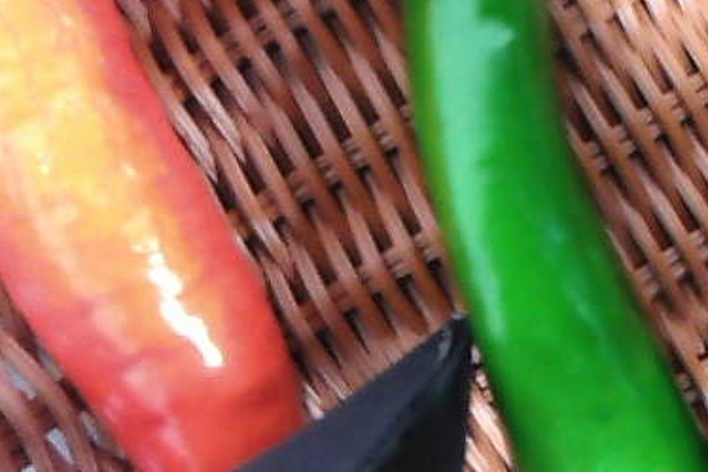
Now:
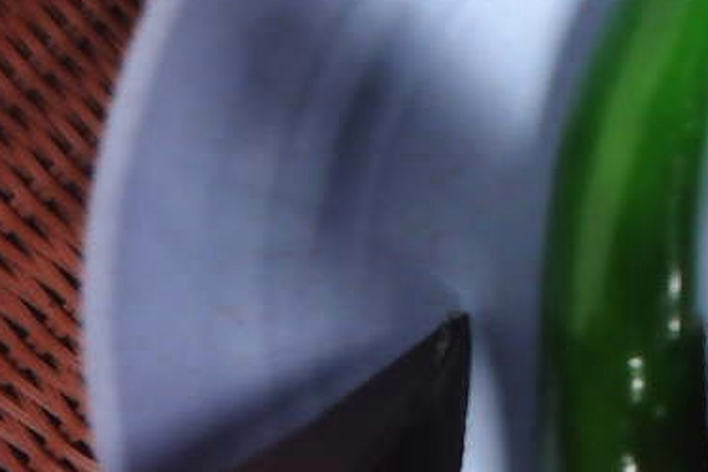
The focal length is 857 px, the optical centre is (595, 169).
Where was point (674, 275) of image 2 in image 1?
moved
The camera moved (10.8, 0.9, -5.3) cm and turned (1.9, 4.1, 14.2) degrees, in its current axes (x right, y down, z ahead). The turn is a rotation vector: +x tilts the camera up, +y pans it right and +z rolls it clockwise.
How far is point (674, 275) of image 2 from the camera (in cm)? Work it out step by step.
Same point in image 1: it moved, so can't triangulate
Depth ≈ 12.8 cm
